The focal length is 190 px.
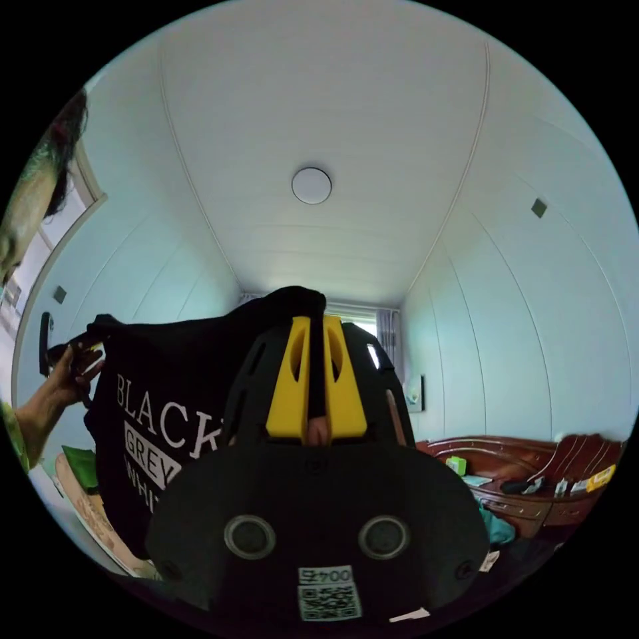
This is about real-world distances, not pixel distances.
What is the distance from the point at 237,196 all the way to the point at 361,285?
3083 millimetres

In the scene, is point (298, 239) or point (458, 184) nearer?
point (458, 184)

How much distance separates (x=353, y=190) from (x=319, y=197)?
1.751 feet

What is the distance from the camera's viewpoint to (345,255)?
3.44 metres

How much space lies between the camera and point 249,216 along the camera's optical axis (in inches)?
113.09

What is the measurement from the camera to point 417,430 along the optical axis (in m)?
2.52

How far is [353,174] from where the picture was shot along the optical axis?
2.12 m

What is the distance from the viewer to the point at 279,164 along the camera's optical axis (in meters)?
2.08

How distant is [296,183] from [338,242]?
1.29 metres

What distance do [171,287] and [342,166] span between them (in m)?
3.10

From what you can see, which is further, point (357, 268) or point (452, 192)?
point (357, 268)

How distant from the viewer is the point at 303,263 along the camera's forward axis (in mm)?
3752

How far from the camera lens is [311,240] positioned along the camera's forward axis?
3239mm

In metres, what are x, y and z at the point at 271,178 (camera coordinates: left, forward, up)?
(0.751, 2.256, 2.243)

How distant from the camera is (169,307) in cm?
229.2

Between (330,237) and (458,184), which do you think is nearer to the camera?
(458,184)

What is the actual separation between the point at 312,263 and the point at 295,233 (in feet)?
2.46

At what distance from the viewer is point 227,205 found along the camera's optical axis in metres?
2.65

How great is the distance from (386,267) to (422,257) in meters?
0.76

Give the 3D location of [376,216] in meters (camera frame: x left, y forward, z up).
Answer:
(-0.911, 2.661, 1.776)

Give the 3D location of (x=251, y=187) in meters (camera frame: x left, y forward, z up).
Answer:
(1.110, 2.381, 2.211)
